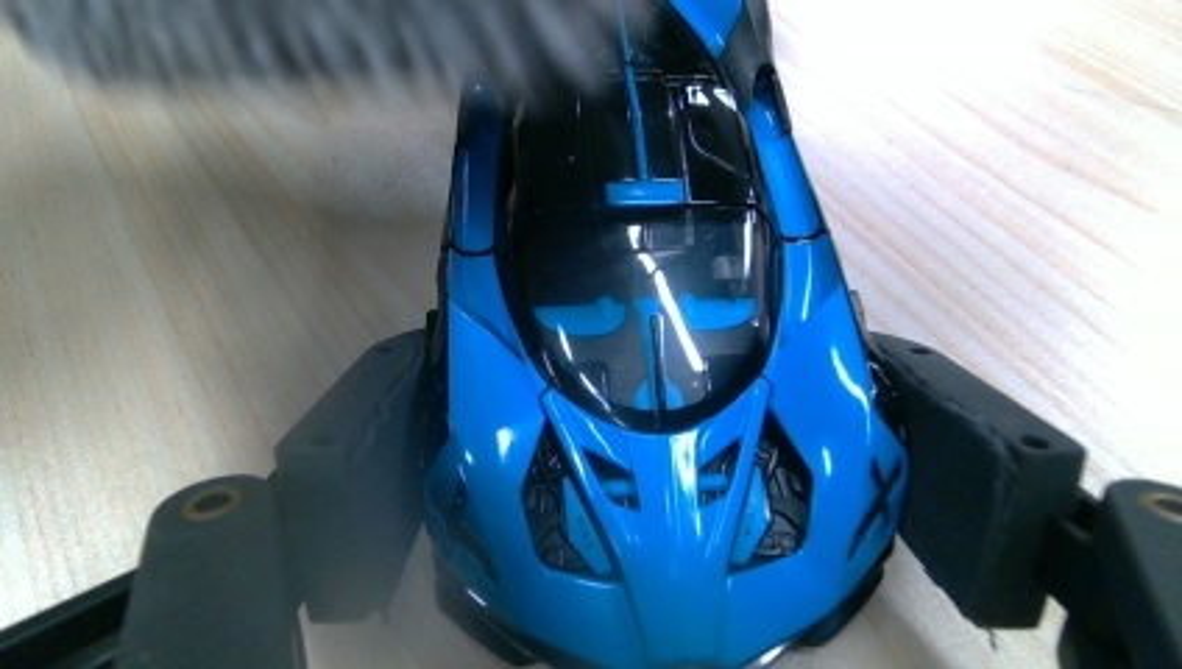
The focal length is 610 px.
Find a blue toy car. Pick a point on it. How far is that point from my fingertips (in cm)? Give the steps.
Where the fingertips would meet: at (638, 369), depth: about 11.2 cm
Blue toy car: at (667, 455), depth: about 7.0 cm
Forward = object depth - fingertip depth = 7.0 - 11.2 = -4.2 cm
Right of the fingertips: about 0.0 cm
Down from the fingertips: about 0.7 cm
Straight-line distance = sqrt(forward^2 + right^2 + down^2) = sqrt((-4.2)^2 + 0.0^2 + 0.7^2) = 4.3 cm
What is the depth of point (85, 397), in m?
0.112
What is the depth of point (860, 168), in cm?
13.8
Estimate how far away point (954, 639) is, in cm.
9.0
